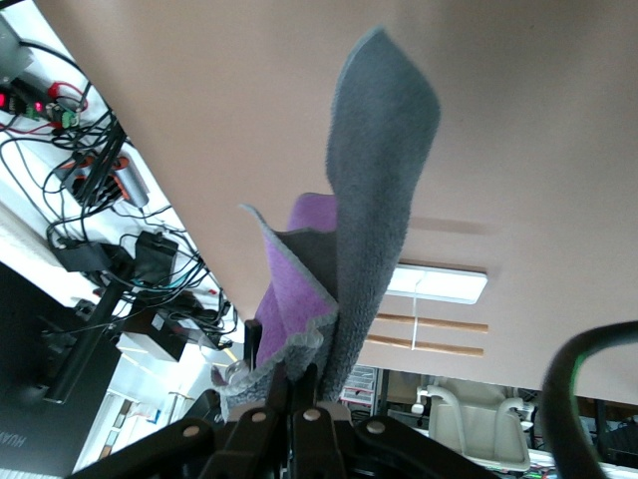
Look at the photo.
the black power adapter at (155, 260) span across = 0.087 metres.
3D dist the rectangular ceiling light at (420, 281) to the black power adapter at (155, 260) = 0.561 metres.
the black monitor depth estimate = 0.840 metres.
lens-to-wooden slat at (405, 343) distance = 0.848 metres.
